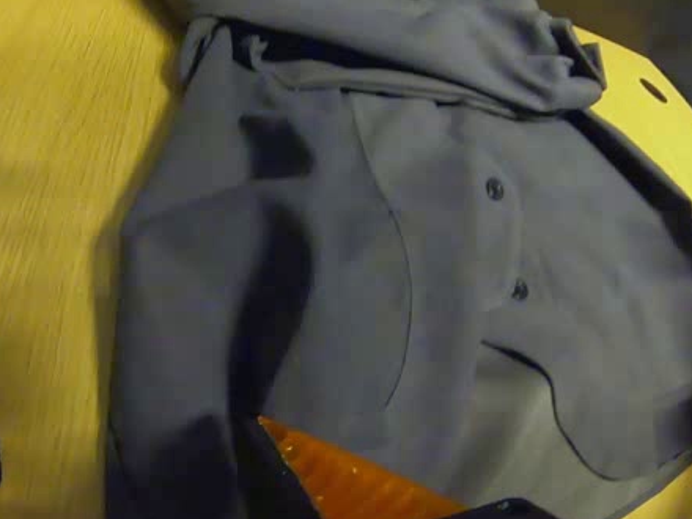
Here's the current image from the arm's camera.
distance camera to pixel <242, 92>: 279 mm
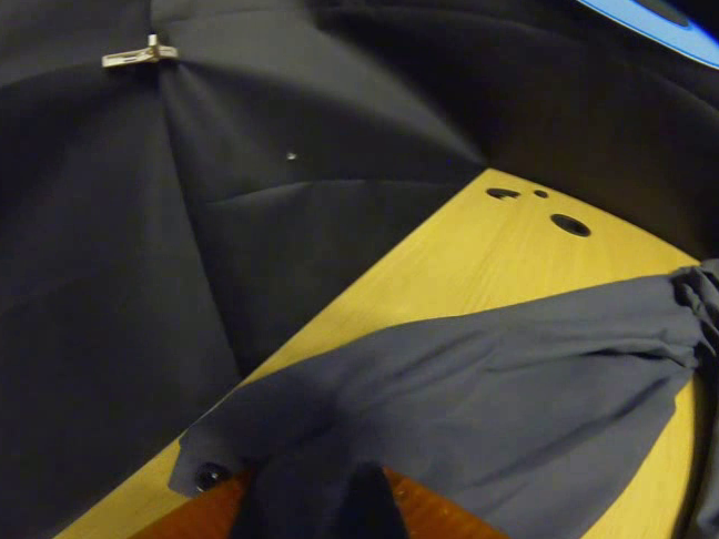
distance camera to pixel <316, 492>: 116 mm
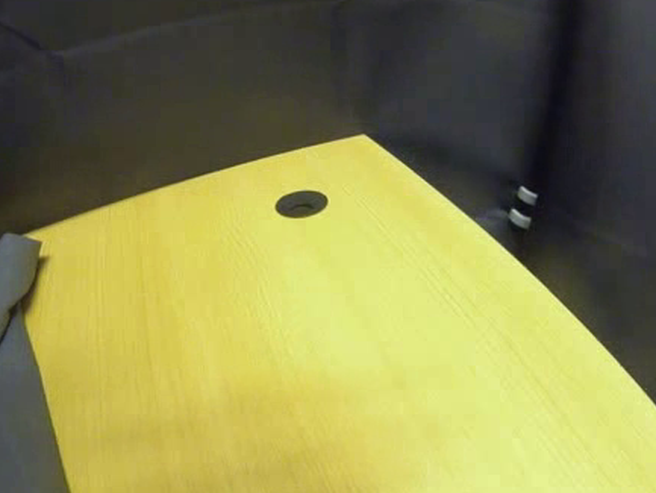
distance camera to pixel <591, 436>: 259 mm
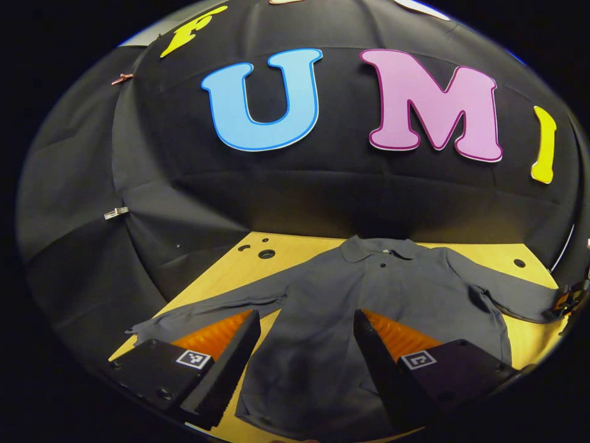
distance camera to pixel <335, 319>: 316 mm
